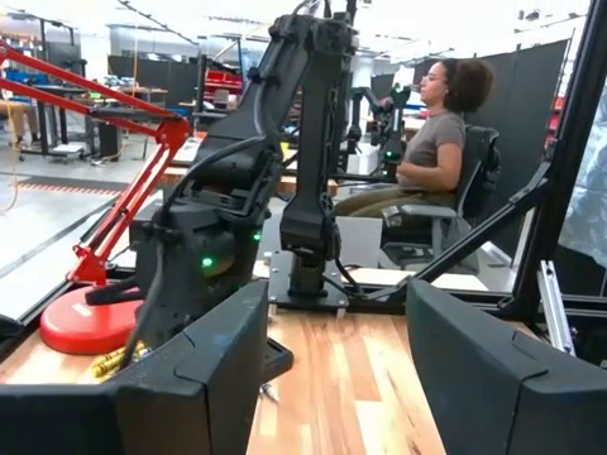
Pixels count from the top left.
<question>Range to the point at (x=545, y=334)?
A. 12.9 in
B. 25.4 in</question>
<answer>B</answer>
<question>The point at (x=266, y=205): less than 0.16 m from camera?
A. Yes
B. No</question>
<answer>B</answer>
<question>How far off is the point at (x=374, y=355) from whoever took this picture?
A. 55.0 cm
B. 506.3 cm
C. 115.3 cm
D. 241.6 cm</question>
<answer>A</answer>
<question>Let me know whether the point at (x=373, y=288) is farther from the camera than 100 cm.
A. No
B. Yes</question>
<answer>A</answer>
